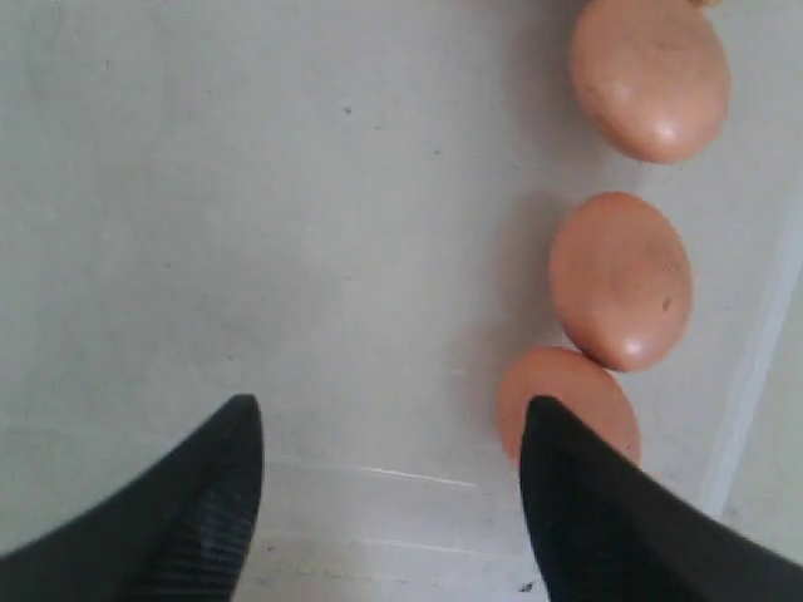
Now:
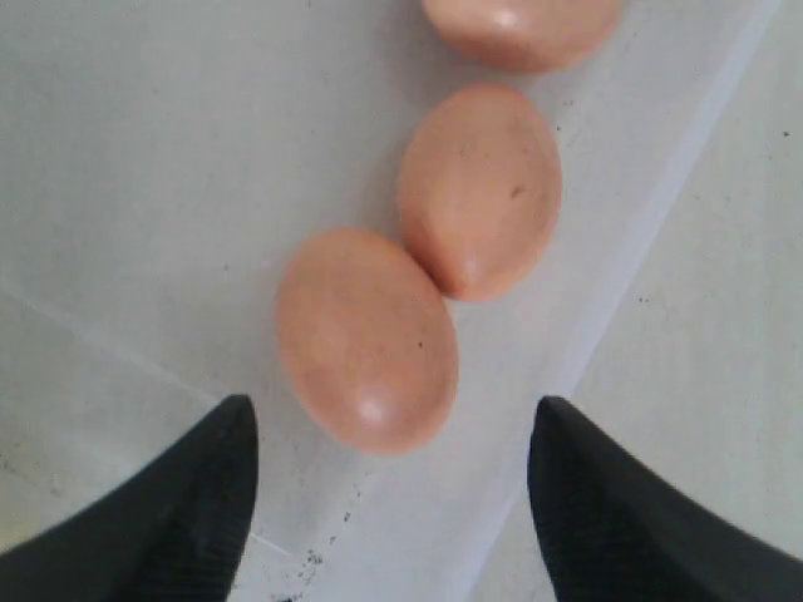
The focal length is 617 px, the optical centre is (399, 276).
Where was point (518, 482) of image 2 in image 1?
[664, 473]
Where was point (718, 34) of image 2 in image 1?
[760, 42]
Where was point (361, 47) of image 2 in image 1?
[471, 195]
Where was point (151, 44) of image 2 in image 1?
[315, 269]
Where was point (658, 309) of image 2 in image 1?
[744, 306]
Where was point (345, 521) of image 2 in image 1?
hidden
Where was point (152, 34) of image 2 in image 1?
[313, 260]
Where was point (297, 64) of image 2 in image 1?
[427, 233]
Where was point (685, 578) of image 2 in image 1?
on the gripper
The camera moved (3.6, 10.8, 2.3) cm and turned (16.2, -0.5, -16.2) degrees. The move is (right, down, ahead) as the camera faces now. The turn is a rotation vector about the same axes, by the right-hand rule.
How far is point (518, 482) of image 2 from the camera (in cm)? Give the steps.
Same point in image 1: (664, 473)
Lens distortion: small
Corrected for the turn = (664, 473) rotated by (-16.2, 0.5, 16.2) degrees = (611, 774)
Shift in y = 774 - 482 = 292 px
Pixels from centre = 774 - 276 = 498 px
Depth = (focal length × move down - pixels from centre × move ahead) / shift = (617 × 10.8 - 498 × 2.3) / 292 = (6663.6 - 1145.4) / 292 = 5518.2 / 292 = 18.9 cm
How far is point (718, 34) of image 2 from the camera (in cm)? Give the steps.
Same point in image 1: (760, 42)
Lens distortion: small
Corrected for the turn = (760, 42) rotated by (-16.2, 0.5, 16.2) degrees = (778, 328)
Shift in y = 328 - 34 = 294 px
Pixels from centre = 328 - 276 = 52 px
Depth = (focal length × move down - pixels from centre × move ahead) / shift = (617 × 10.8 - 52 × 2.3) / 294 = (6663.6 - 119.6) / 294 = 6544 / 294 = 22.3 cm
